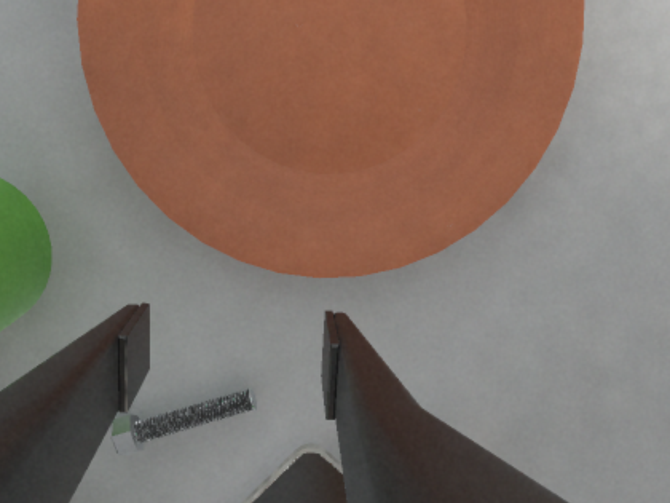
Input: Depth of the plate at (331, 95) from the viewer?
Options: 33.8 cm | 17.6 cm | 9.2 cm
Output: 33.8 cm
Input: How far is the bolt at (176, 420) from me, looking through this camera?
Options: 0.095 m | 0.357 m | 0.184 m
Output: 0.357 m
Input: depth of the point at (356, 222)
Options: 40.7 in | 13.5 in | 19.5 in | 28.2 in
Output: 13.5 in
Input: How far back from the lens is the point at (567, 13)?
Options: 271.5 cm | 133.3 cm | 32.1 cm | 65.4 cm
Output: 32.1 cm
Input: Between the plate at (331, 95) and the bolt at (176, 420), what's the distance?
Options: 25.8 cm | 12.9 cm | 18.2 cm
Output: 18.2 cm
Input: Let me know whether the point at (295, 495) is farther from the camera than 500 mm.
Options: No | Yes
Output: No
